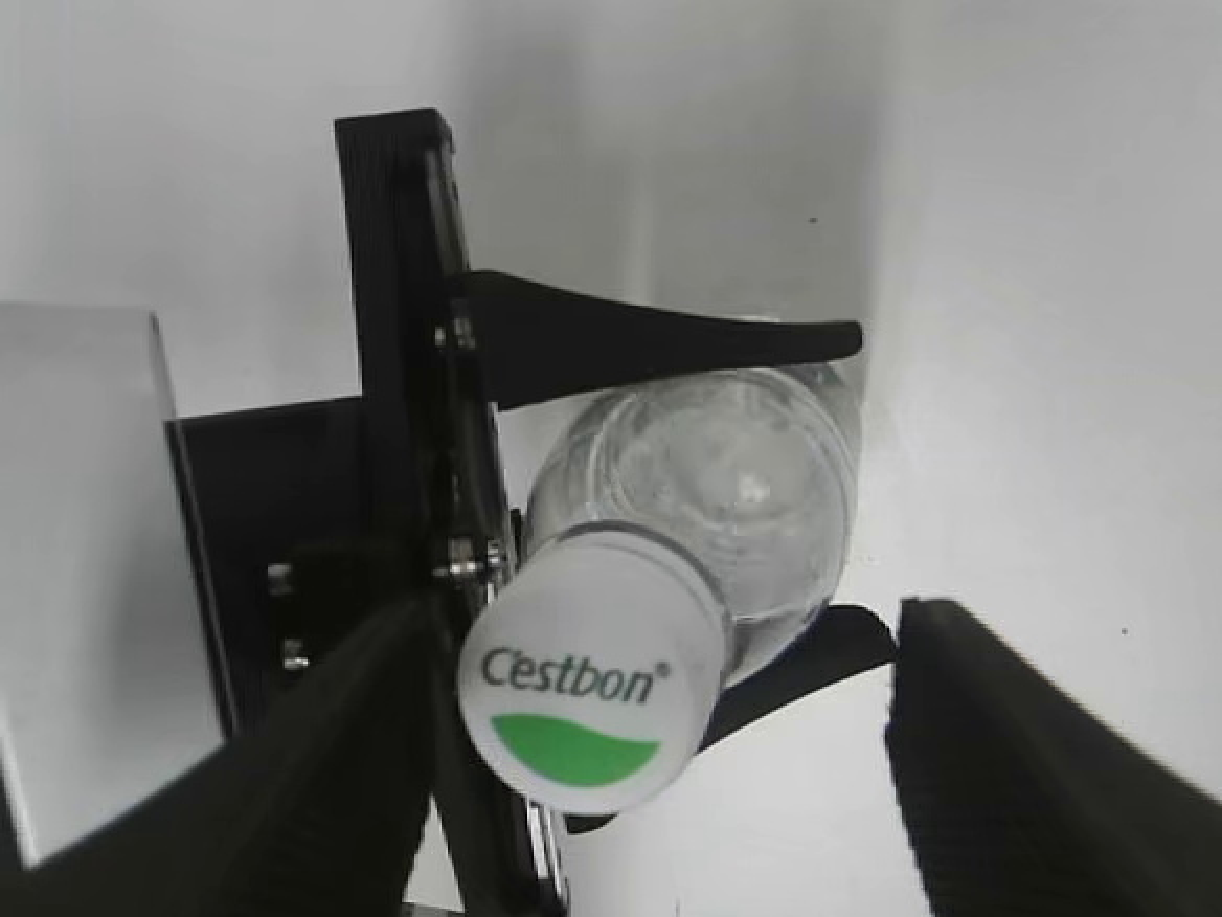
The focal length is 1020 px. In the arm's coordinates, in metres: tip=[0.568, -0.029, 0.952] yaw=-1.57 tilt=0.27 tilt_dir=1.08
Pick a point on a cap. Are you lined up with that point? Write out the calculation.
Cap: pixel (591, 698)
Spot straight below the gripper: (664, 680)
Error right in the image ≈ -0.008 m
Error up in the image ≈ -0.002 m
Image right, in the arm's axes = (cos(yaw), sin(yaw)) = (cos(-1.57), sin(-1.57)) = (0.001, -1.000)
Image up, in the arm's axes = (-sin(yaw), cos(yaw)) = (1.000, 0.001)
Move = error right × image right + error up × image up = -0.008 × (0.001, -1.000) + (-0.002) × (1.000, 0.001) = (-0.002, 0.008) m
New position = tip + move = (0.568, -0.029) + (-0.002, 0.008) = (0.566, -0.021) m
Length of the move = √((-0.002)² + 0.008²) = 0.008 m
Lined up (within 0.02 m)? 0.008 < 0.02, so yes
